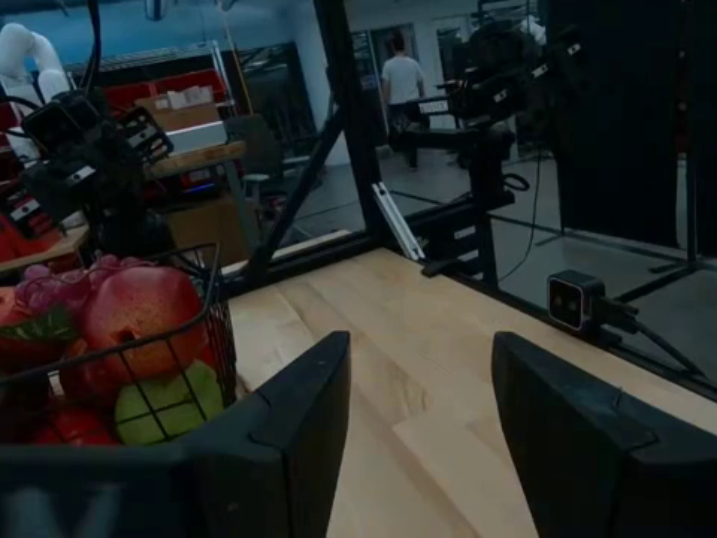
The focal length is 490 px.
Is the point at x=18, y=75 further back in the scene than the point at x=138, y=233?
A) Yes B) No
A)
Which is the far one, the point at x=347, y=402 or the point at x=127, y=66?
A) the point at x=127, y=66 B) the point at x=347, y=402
A)
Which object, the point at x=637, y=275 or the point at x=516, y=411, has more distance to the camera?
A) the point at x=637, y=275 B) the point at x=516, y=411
A)
